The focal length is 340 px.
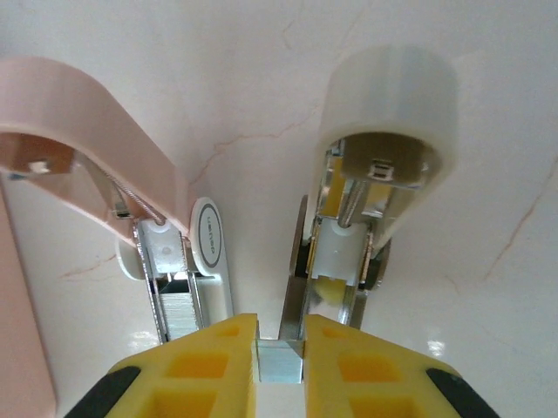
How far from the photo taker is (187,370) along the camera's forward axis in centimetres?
7.1

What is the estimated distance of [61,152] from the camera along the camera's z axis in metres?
0.062

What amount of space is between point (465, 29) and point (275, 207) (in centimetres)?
8.4

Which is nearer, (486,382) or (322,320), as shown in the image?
(322,320)

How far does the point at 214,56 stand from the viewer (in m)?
0.118

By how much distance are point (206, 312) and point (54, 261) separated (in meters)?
0.069

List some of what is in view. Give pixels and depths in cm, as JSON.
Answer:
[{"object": "staple strip", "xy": [282, 364], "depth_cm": 9.4}, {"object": "stapler", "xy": [384, 114], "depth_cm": 4.9}]

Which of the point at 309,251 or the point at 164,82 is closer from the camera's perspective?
the point at 309,251

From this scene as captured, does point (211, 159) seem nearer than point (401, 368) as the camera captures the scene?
No

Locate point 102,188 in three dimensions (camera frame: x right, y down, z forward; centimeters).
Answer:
(-4.6, -0.5, 9.0)

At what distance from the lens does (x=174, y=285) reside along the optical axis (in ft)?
0.366

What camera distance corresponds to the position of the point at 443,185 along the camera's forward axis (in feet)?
0.374

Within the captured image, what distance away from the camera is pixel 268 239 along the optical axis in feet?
0.407

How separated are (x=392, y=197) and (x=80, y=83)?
6.3 centimetres

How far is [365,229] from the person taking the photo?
3.73 inches

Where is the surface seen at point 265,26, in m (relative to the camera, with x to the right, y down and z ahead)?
(-0.004, -0.061, 0.114)

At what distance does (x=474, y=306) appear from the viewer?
118 millimetres
